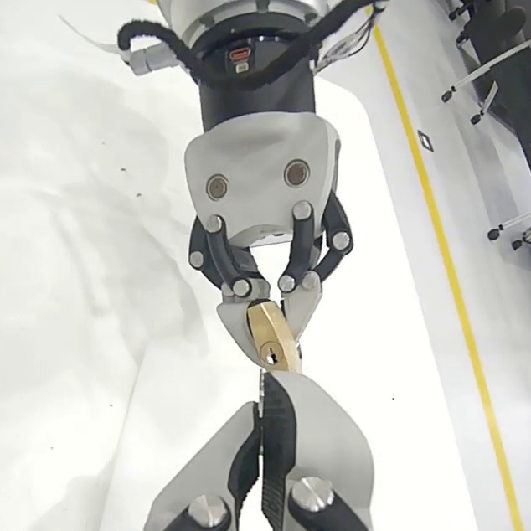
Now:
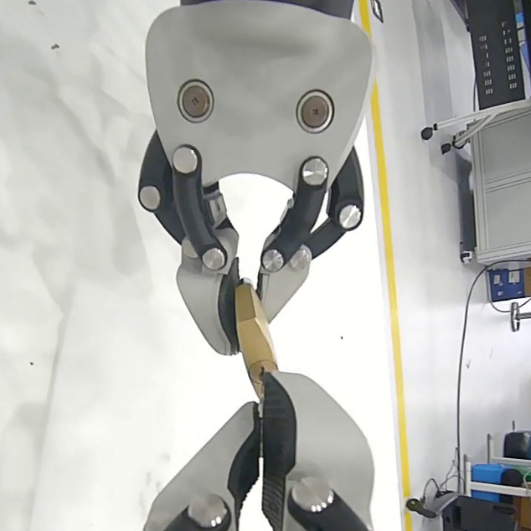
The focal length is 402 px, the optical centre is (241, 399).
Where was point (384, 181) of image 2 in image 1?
[455, 281]
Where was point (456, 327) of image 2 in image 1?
out of view
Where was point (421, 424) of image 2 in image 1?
out of view
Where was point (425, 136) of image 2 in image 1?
[492, 236]
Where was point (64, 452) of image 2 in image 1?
[132, 477]
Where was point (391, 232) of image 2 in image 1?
[471, 328]
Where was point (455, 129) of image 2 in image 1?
[523, 226]
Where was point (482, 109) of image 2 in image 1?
out of view
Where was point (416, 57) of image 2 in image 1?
[471, 173]
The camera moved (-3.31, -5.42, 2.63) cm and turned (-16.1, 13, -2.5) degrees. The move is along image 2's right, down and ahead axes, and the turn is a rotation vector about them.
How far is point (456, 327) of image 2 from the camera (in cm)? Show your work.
Match in image 1: out of view, so can't triangulate
Estimated depth ~ 271.0 cm
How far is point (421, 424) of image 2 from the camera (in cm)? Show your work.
Match in image 1: out of view, so can't triangulate
Estimated depth ~ 229.4 cm
